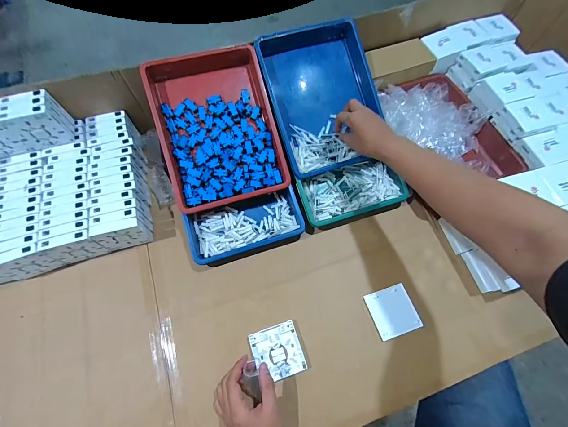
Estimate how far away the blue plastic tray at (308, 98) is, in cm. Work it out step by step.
Opposite edges: (303, 28), (344, 166)
Actual size ~ 32.3 cm
Size in the image = sqrt((344 - 303)**2 + (166 - 28)**2) = 144 px
Focal length ~ 280 px
Depth = focal length * actual size / size in the image = 280 * 32.3 / 144 = 62.8 cm
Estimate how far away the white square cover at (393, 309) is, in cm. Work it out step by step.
Opposite edges: (383, 289), (403, 334)
Actual size ~ 9.7 cm
Size in the image = sqrt((403 - 383)**2 + (334 - 289)**2) = 49 px
Depth = focal length * actual size / size in the image = 280 * 9.7 / 49 = 55.4 cm
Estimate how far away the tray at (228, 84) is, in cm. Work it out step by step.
Opposite edges: (194, 54), (237, 202)
Actual size ~ 32.6 cm
Size in the image = sqrt((237 - 194)**2 + (202 - 54)**2) = 154 px
Depth = focal length * actual size / size in the image = 280 * 32.6 / 154 = 59.3 cm
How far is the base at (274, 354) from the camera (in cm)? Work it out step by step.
Opposite edges: (268, 327), (287, 378)
Actual size ~ 9.9 cm
Size in the image = sqrt((287 - 268)**2 + (378 - 327)**2) = 54 px
Depth = focal length * actual size / size in the image = 280 * 9.9 / 54 = 51.3 cm
